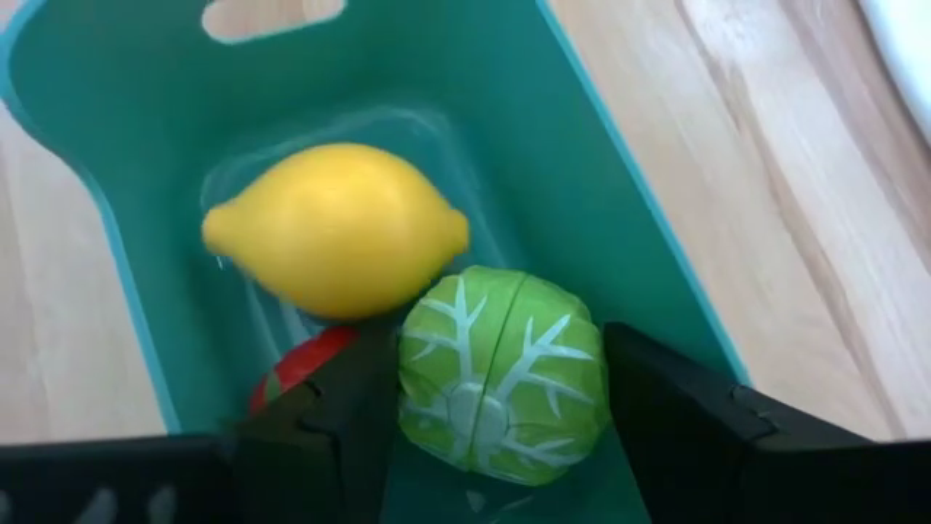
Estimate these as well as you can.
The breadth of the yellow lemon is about 41 mm.
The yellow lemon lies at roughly 100 mm from the camera.
